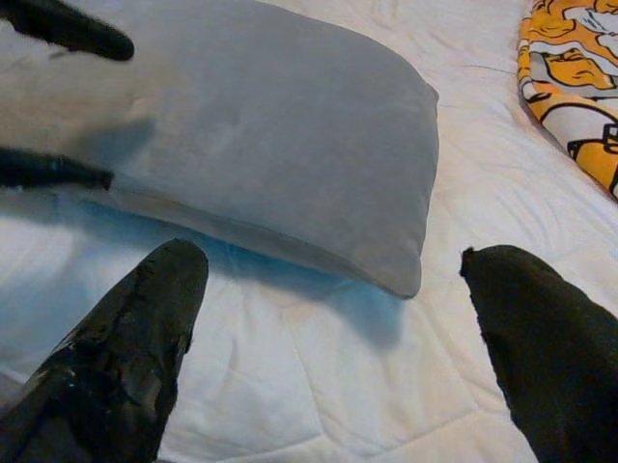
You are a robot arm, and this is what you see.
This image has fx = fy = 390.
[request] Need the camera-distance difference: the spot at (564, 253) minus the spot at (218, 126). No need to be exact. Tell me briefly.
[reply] Depth-wise, the spot at (564, 253) exceeds the spot at (218, 126) by 9 cm.
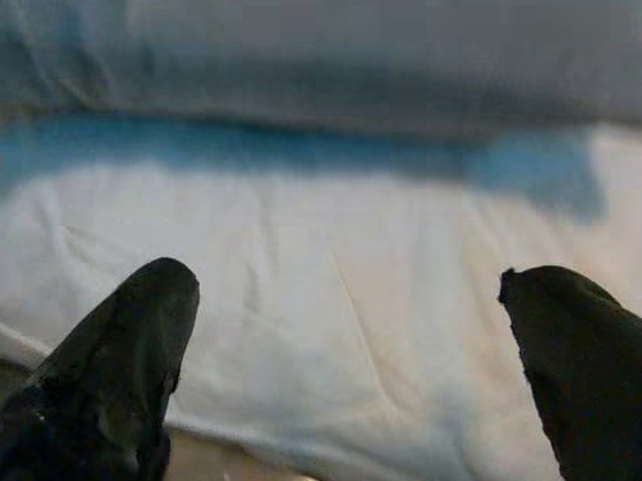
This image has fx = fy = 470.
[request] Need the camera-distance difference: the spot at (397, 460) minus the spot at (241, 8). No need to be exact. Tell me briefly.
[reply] Depth-wise, the spot at (397, 460) exceeds the spot at (241, 8) by 7 cm.
